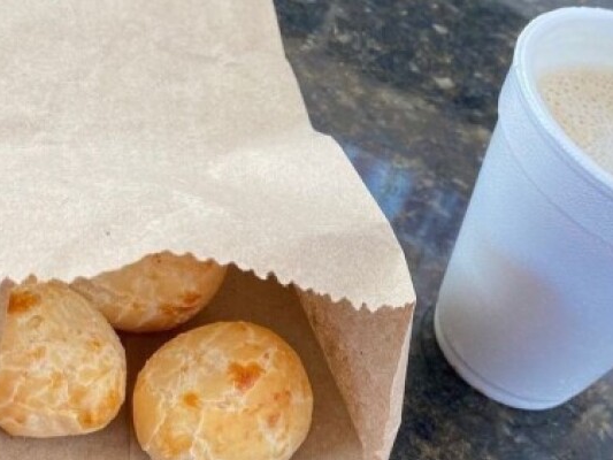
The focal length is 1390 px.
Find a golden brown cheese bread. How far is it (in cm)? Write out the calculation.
Pixel: (222, 403)
Opposite edges: (135, 416), (309, 389)
Span in the image = √((309 - 135)² + (416 - 389)²) = 176 px
Physical span ≈ 5.3 cm
Distance = focal length × physical span / span in the image = 1390 × 5.3 / 176 = 41.9 cm
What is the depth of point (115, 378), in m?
0.420
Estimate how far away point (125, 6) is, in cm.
44.1
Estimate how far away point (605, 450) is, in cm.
50.2
